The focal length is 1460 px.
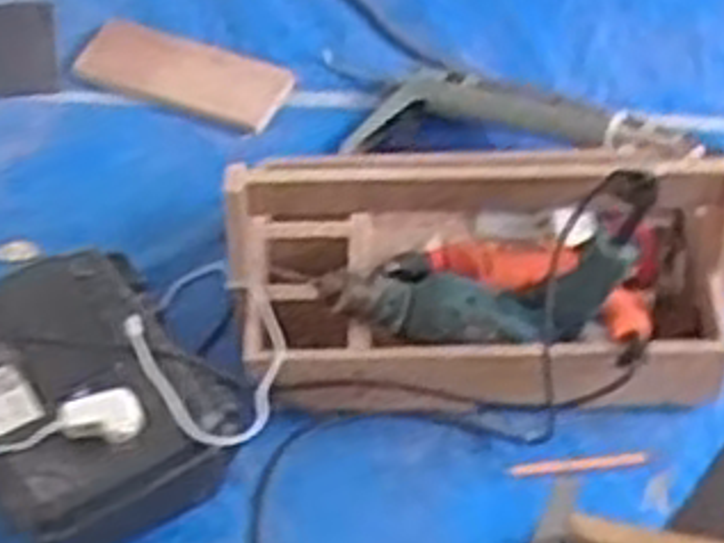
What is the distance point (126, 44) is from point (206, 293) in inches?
16.10

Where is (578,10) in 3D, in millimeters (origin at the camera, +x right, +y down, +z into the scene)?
(265, -320, 1795)

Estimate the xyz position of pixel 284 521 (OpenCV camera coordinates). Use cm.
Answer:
(-7.4, 23.7, 139.6)

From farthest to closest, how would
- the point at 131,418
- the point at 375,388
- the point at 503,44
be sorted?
1. the point at 503,44
2. the point at 375,388
3. the point at 131,418

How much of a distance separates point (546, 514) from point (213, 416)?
0.33 m

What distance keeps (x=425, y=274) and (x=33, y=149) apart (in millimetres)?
540

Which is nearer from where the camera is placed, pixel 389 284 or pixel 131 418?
pixel 131 418

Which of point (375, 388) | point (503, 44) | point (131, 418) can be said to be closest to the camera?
point (131, 418)

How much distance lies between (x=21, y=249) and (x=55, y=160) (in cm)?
16.5

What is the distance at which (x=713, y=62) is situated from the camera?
5.837 ft

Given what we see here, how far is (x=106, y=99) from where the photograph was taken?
1752 mm

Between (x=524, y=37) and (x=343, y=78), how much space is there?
22.3 cm

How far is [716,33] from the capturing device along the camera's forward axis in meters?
1.80

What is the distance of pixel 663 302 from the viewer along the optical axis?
152.3 centimetres

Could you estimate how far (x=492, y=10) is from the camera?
1.78 meters

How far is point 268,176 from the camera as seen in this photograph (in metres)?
1.44

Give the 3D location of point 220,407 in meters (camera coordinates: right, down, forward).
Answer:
(-0.131, 0.126, 1.355)

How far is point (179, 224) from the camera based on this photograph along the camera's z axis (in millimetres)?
1613

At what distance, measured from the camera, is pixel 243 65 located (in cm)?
179.9

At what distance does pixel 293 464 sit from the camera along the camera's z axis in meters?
1.43

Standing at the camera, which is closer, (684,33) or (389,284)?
(389,284)

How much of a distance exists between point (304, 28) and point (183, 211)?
0.33m
